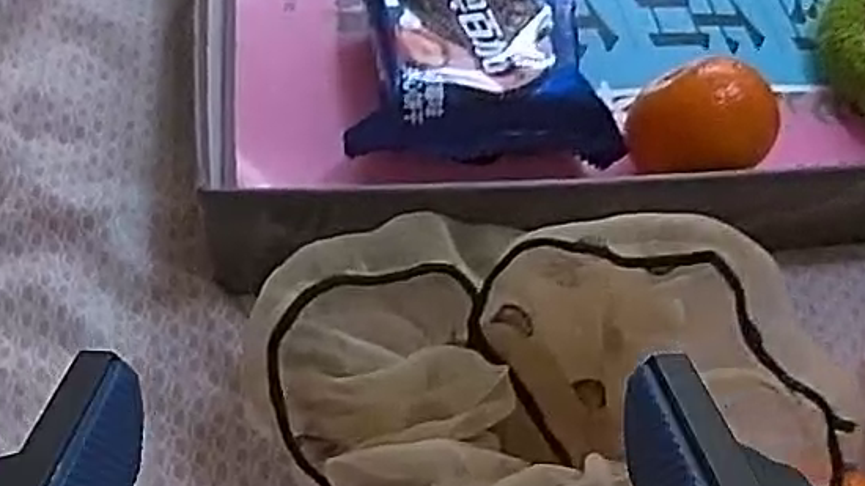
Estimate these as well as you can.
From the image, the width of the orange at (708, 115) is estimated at 3 centimeters.
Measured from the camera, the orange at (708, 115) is 22 centimeters away.
